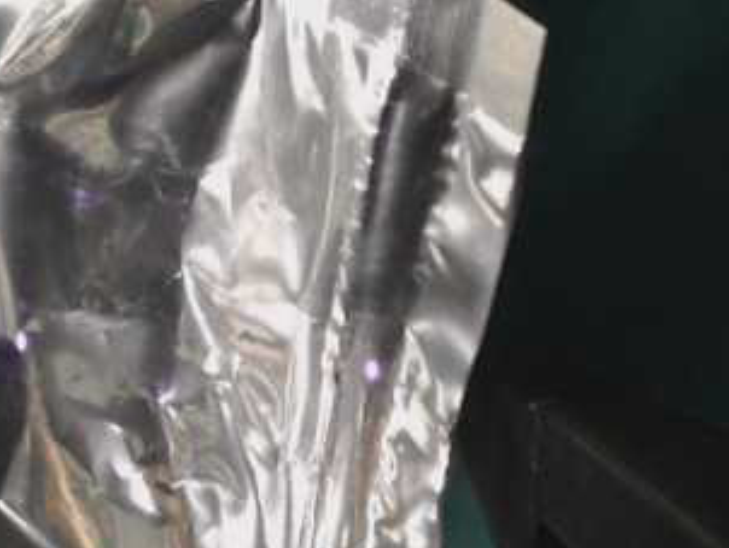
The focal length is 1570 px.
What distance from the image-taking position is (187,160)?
0.169m

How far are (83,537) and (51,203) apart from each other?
0.050m

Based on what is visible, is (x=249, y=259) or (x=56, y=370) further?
(x=56, y=370)

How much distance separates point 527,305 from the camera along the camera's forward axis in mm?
158

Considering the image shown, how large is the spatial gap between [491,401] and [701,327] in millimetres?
22

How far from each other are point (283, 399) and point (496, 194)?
0.139 ft

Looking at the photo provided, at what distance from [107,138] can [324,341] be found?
0.112 ft

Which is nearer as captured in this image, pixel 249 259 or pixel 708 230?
pixel 708 230

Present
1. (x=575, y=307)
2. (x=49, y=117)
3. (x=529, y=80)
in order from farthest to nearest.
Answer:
1. (x=49, y=117)
2. (x=575, y=307)
3. (x=529, y=80)

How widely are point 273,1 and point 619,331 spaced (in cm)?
4.6

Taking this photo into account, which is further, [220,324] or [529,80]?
[220,324]

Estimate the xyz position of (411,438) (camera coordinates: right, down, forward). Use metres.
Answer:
(0.005, 0.016, 0.156)

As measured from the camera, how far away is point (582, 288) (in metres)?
0.153

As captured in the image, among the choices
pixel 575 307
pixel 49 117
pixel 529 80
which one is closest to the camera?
pixel 529 80

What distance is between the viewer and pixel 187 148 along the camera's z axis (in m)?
0.168

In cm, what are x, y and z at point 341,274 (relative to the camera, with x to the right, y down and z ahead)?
(-0.2, 0.0, 15.7)

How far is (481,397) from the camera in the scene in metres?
0.159

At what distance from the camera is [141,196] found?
0.174m

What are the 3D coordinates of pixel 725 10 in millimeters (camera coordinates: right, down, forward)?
(30, -22, 134)

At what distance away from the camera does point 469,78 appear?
5.38 inches

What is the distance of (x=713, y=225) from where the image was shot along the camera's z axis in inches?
5.57

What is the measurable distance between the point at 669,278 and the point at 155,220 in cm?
5.9

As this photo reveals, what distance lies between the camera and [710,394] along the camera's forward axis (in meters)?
0.147
